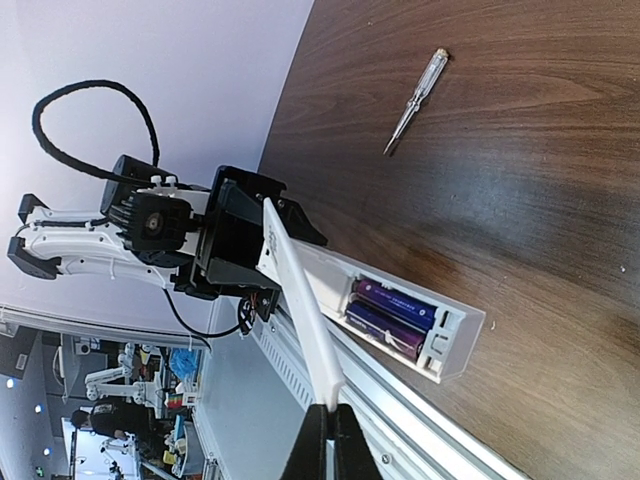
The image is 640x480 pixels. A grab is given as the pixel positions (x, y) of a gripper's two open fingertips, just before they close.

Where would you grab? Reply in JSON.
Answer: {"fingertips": [[425, 64], [450, 78]]}

